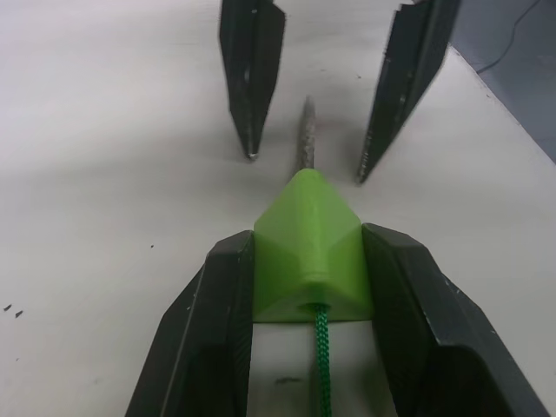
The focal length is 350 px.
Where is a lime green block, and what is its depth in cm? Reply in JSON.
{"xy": [309, 258], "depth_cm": 7.3}
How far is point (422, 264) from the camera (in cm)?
7.0
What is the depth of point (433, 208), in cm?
11.0
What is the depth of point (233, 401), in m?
0.062
